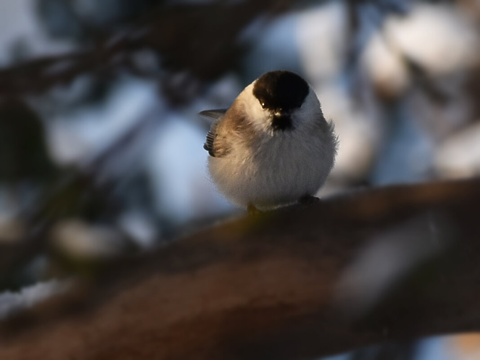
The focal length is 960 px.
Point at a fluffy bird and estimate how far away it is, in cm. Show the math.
Location: (271, 143)
Edge pixels: (238, 205), (304, 80)
Apparent size = √((304 - 238)² + (205 - 80)²) = 141 px
Physical size ≈ 5.2 cm
Distance = focal length · physical size / apparent size = 960 · 5.2 / 141 = 35.4 cm
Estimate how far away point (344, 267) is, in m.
0.320
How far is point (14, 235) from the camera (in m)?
0.383
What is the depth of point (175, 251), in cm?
32.6
